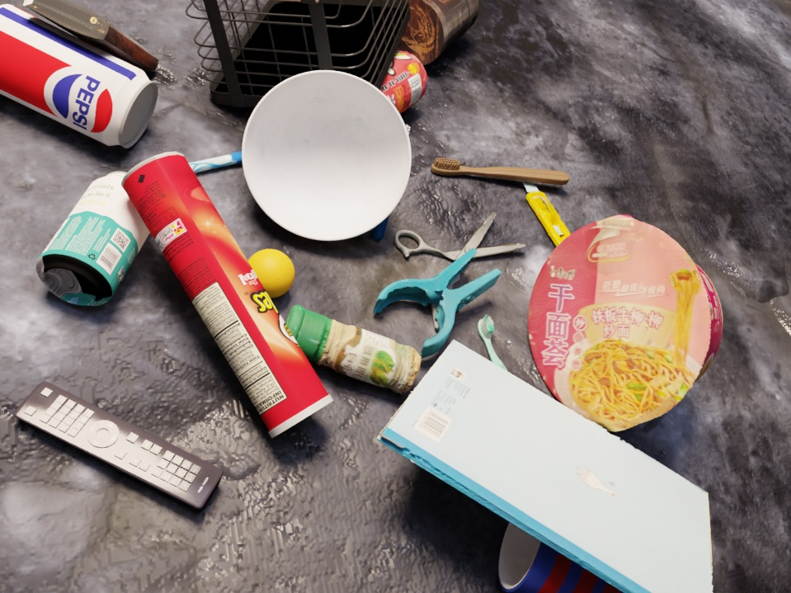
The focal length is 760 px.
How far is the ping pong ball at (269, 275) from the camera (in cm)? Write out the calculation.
Edges: (259, 250), (285, 293)
Real size parallel to the image plane: about 4.2 cm
Size in pixels = sqrt((285 - 259)^2 + (293 - 250)^2) = 50 px
Distance = focal length * real size / size in pixels = 760 * 4.2 / 50 = 63.8 cm
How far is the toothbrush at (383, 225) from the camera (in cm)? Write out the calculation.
Edges: (408, 125), (375, 241)
Real size parallel to the image plane: about 12.2 cm
Size in pixels = sqrt((408 - 375)^2 + (241 - 125)^2) = 121 px
Distance = focal length * real size / size in pixels = 760 * 12.2 / 121 = 76.6 cm
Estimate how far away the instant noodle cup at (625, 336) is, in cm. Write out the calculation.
Edges: (621, 215), (621, 431)
Real size parallel to the image plane: about 19.3 cm
Size in pixels = 431 - 215 = 216 px
Distance = focal length * real size / size in pixels = 760 * 19.3 / 216 = 67.9 cm
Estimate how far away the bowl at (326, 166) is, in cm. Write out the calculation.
Edges: (326, 69), (326, 241)
Real size parallel to the image plane: about 15.5 cm
Size in pixels = 241 - 69 = 172 px
Distance = focal length * real size / size in pixels = 760 * 15.5 / 172 = 68.5 cm
